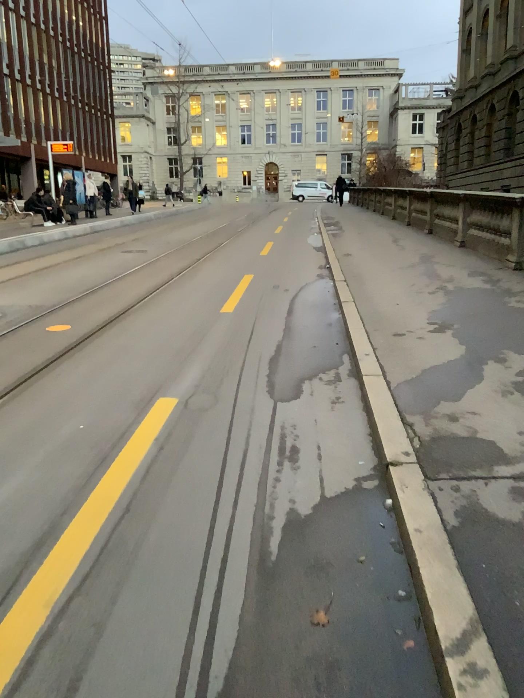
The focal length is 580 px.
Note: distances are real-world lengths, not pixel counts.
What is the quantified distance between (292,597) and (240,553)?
344 mm

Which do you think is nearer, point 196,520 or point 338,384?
point 196,520

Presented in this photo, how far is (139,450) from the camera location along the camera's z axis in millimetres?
3383

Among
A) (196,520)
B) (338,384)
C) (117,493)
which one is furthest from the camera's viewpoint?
(338,384)

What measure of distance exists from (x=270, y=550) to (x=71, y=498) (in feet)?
3.53

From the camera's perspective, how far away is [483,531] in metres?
2.35

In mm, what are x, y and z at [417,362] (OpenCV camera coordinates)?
(1211, 165, 4488)

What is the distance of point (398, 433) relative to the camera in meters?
3.33

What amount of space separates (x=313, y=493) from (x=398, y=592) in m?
0.79

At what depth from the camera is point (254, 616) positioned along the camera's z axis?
2061 mm

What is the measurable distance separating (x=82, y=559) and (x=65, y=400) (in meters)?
1.98

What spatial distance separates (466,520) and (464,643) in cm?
71

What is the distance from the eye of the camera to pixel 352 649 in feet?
6.22

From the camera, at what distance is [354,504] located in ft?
9.03

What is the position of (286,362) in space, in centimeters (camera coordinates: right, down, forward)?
(22, 18, 494)

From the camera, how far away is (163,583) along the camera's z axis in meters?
2.24

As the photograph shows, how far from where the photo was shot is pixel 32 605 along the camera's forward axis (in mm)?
2135

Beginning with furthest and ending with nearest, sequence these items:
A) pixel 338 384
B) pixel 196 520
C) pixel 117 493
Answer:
pixel 338 384
pixel 117 493
pixel 196 520

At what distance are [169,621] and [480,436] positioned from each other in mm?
1996

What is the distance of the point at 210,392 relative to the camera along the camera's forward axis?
431 centimetres

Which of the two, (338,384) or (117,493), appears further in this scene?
(338,384)

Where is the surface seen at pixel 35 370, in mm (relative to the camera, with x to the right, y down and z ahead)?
(-1917, 251, 4941)
